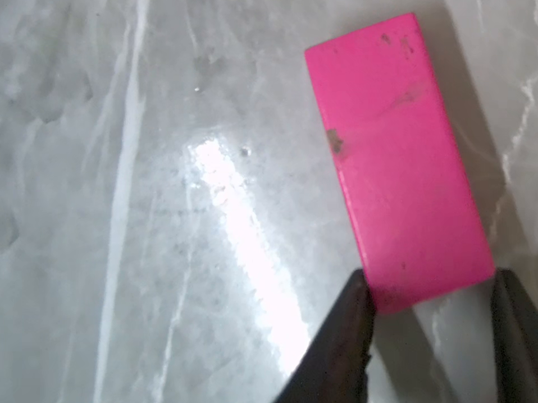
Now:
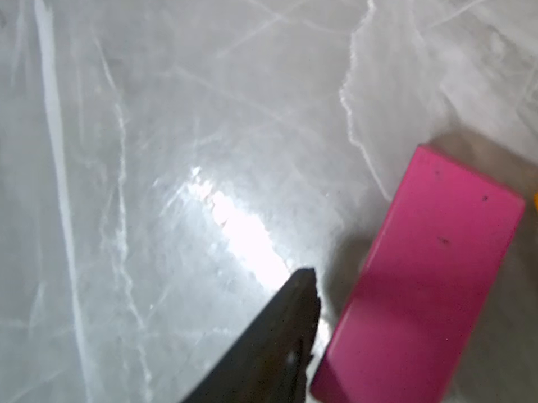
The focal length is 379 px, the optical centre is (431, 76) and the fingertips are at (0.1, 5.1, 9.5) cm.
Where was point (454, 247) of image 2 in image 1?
out of view
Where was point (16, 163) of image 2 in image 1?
[64, 260]
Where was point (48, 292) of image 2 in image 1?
out of view
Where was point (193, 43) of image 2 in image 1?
[289, 201]
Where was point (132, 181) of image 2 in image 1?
[185, 327]
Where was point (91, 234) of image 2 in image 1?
[126, 367]
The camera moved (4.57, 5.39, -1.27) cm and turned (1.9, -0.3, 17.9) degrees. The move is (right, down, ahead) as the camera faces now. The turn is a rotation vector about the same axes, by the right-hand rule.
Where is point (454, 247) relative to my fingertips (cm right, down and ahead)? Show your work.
Match in image 1: out of view, so can't triangulate
Estimated depth ≈ 8.8 cm
Right of the camera ≈ 0.5 cm
Down from the camera ≈ 3.7 cm
From the fingertips = (right, down, depth) − fingertips = (0.5, 3.7, 8.8) − (0.1, 5.1, 9.5) = (0.4, -1.4, -0.7) cm
Is that point where the fingertips would close? maybe
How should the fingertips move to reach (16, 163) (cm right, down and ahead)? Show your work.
Match in image 1: (64, 260)
Lens distortion: small
Without the rotation = (64, 260) rotated by (-1.9, 0.3, -17.9) degrees = (137, 381)
Disparity in y = 381 − 163 = 218 px
Pixels from centre = 381 − 76 = 305 px
Depth = (focal length × move down − pixels from centre × move ahead) / disparity = (379 × 5.39 − 305 × (-1.27)) / 218 = (2042.81 − (-387.35)) / 218 = 2430.16 / 218 = 11.1 cm
Right of the camera ≈ -12.2 cm
Down from the camera ≈ 2.4 cm
From the fingertips = (right, down, depth) − fingertips = (-12.2, 2.4, 11.1) − (0.1, 5.1, 9.5) = (-12.3, -2.7, 1.6) cm
Is that point where the fingertips would close? no
